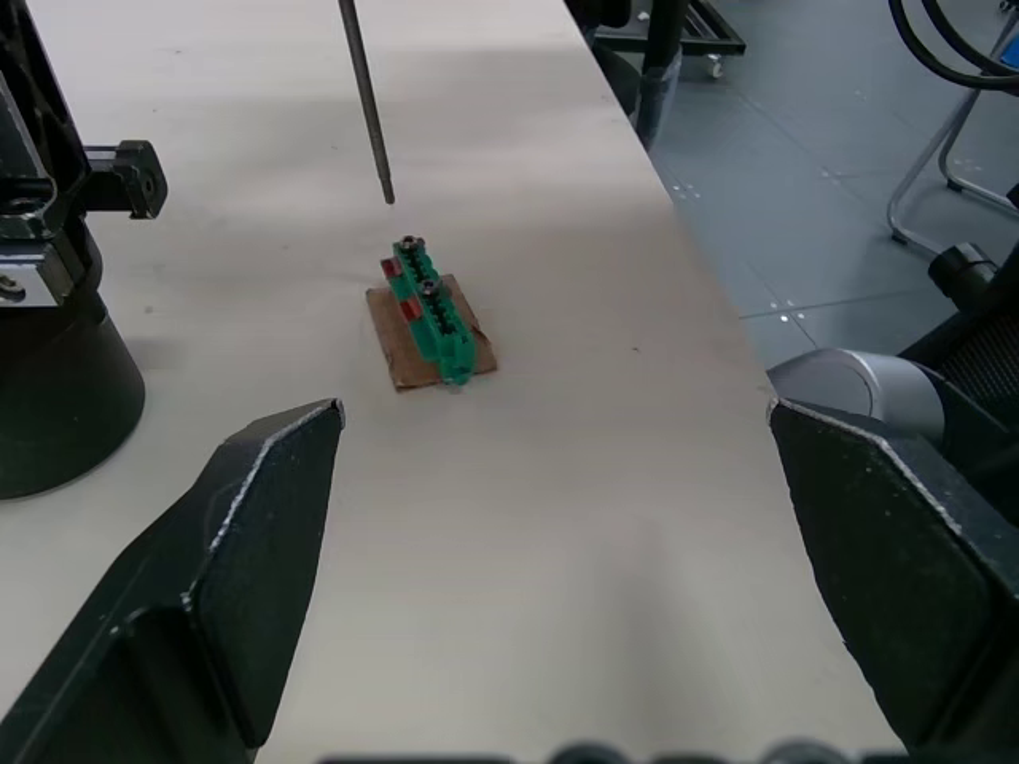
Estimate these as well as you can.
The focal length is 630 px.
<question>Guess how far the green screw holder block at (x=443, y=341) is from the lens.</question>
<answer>I'd estimate 15.9 centimeters.</answer>
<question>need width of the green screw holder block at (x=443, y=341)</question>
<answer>Just about 1.4 centimeters.</answer>
